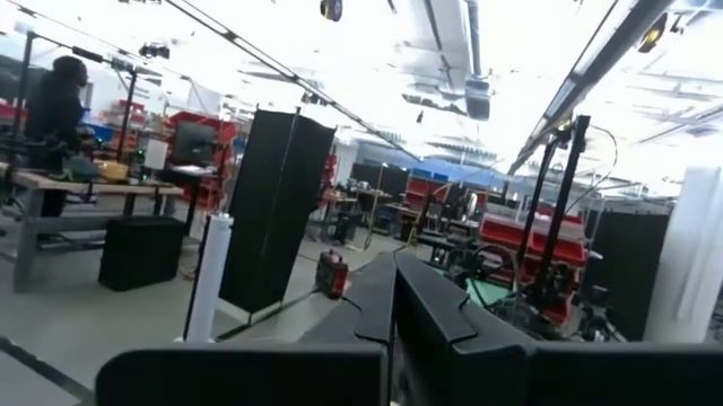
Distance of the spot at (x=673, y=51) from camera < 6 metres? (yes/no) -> yes
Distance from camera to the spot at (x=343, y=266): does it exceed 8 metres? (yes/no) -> no
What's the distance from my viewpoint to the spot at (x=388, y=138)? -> 5.71 metres
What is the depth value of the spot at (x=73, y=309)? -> 2.63 metres
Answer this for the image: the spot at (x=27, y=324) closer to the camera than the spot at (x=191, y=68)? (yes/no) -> yes
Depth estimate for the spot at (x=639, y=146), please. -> 4.62 metres
